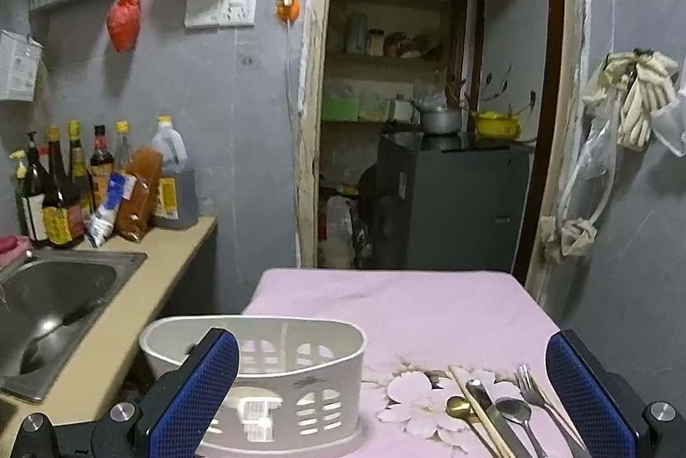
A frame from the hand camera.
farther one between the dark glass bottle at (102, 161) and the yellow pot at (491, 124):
the yellow pot
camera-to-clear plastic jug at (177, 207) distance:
71.8 centimetres
